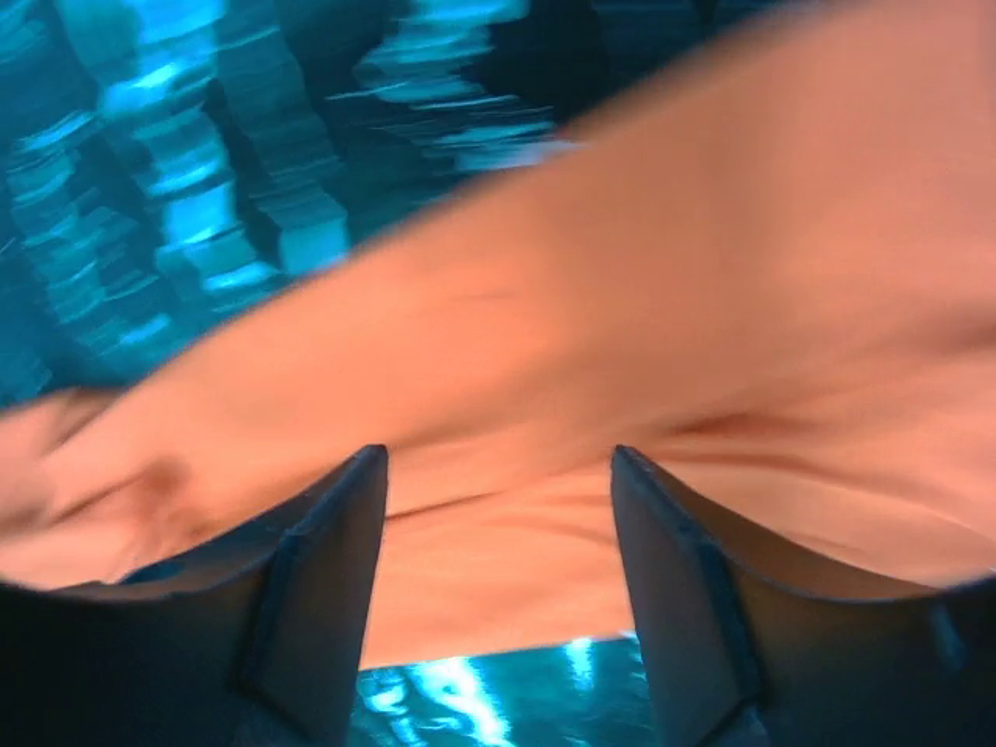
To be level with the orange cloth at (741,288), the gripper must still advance 70 mm.
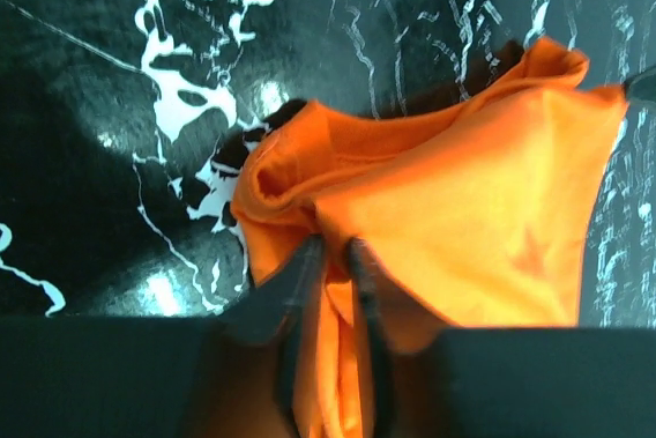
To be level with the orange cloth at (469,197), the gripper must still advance 35 mm.
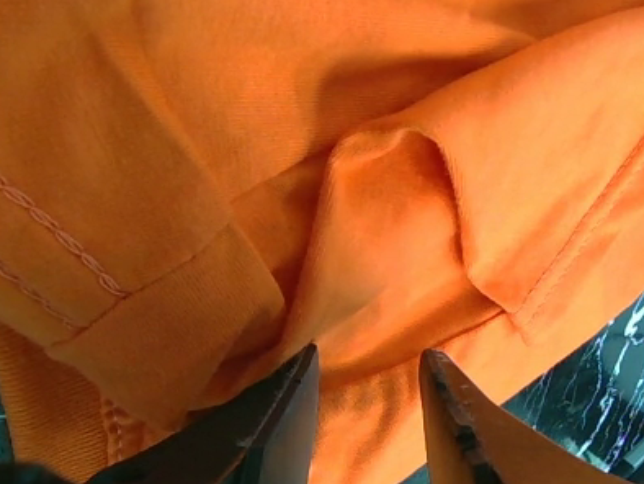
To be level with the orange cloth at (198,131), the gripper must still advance 7 mm.
